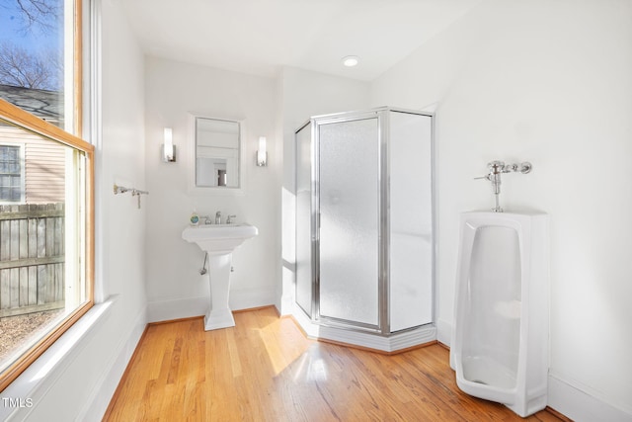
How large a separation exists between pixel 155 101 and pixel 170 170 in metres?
0.66

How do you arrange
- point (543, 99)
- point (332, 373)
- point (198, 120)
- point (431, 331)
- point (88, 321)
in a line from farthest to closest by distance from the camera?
point (198, 120), point (431, 331), point (332, 373), point (543, 99), point (88, 321)

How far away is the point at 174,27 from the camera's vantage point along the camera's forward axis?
2100 mm

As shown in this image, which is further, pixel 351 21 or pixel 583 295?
pixel 351 21

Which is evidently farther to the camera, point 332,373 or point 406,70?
point 406,70

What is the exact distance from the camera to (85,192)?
54.7 inches

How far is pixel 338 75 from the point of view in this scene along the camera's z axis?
2.84 m

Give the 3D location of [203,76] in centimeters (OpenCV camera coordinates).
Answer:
(-112, -134, 267)

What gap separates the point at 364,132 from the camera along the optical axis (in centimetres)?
212

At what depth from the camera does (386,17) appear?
1.98 metres

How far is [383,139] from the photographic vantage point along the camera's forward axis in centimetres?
205

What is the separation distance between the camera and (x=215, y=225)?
2562mm

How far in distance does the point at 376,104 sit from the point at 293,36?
114 cm

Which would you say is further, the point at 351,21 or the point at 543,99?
the point at 351,21

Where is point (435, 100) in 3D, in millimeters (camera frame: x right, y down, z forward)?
(987, -909, 2195)

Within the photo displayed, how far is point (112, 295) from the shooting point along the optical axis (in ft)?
5.24

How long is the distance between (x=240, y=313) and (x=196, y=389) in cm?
112

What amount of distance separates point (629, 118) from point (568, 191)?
0.38m

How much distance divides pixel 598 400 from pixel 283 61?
317 cm

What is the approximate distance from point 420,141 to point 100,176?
2.17m

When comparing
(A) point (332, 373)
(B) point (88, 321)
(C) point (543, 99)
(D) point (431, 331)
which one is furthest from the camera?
(D) point (431, 331)

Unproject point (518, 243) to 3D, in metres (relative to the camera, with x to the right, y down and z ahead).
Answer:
(1.15, 0.18, 1.51)

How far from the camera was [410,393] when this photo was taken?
5.26 feet
